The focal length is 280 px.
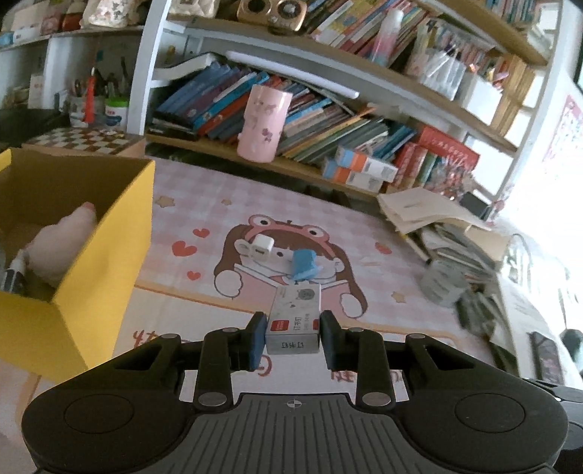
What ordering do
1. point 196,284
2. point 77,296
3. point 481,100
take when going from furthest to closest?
point 481,100, point 196,284, point 77,296

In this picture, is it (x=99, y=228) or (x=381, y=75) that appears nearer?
(x=99, y=228)

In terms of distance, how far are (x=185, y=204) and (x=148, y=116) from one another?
1.003ft

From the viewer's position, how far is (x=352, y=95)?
0.578 metres

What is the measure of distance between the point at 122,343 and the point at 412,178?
0.736m

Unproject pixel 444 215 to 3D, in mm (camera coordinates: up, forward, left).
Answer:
(47, 506, -311)

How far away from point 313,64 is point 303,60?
29 millimetres

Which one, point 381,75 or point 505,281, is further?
point 381,75

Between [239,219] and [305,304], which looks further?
[239,219]

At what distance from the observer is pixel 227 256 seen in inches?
14.60

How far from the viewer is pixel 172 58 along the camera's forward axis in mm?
602

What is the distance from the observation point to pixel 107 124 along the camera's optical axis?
23.23 inches

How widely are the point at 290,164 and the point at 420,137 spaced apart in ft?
1.160

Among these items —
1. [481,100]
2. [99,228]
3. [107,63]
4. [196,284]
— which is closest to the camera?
[99,228]

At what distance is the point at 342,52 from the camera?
1.602 ft

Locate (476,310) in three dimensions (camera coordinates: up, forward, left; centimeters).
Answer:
(-12.9, 41.2, -33.5)

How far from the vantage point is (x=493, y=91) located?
46.9cm

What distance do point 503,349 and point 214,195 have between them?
0.581 metres

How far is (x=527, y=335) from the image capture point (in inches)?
12.84

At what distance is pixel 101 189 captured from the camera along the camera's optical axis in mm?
273

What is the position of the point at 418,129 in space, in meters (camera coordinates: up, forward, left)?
(0.297, 0.666, -0.343)

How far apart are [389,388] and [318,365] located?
0.744 feet

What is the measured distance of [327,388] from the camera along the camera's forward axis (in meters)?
0.247
